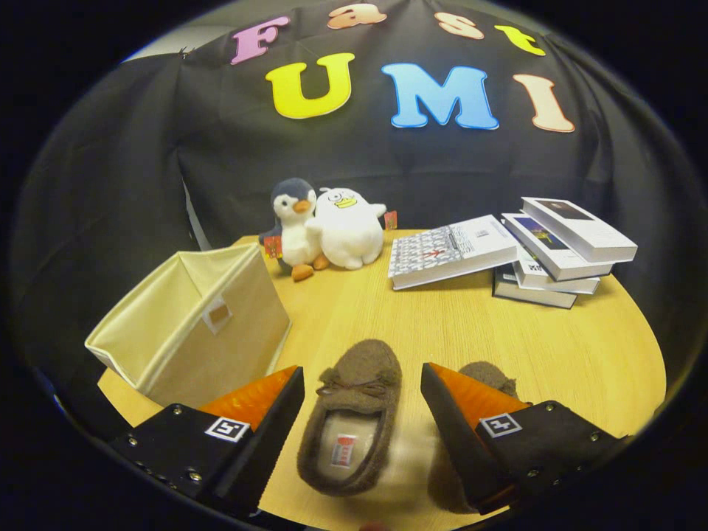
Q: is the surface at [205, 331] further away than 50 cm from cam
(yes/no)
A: No
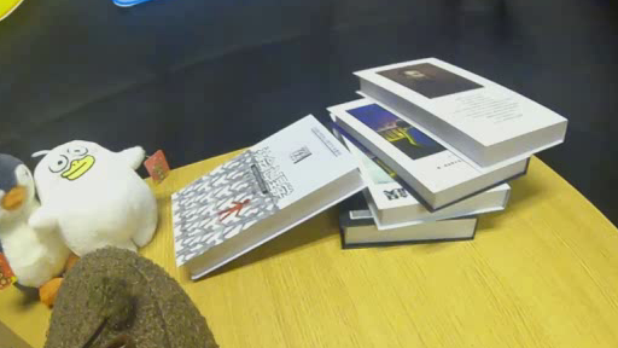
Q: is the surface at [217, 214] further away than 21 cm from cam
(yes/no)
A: Yes
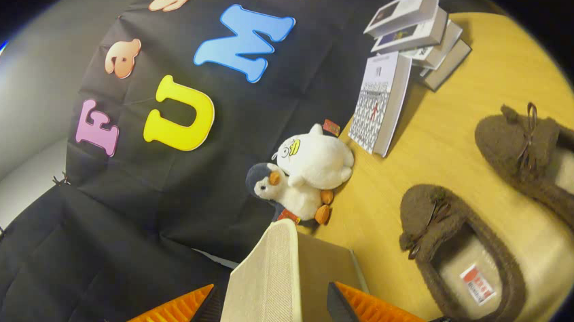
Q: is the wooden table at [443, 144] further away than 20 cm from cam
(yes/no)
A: Yes
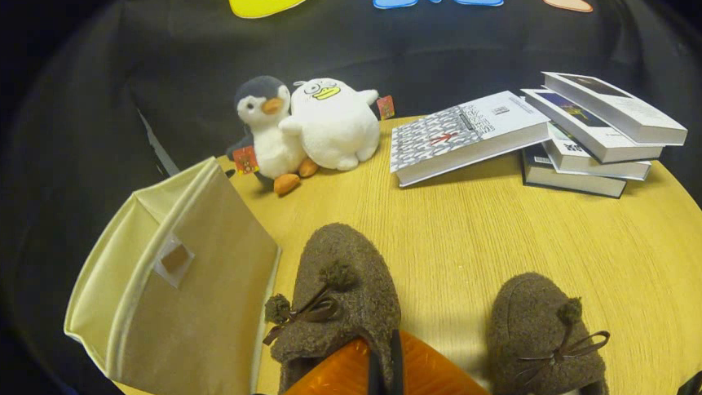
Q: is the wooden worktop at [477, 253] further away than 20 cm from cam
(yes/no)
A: Yes
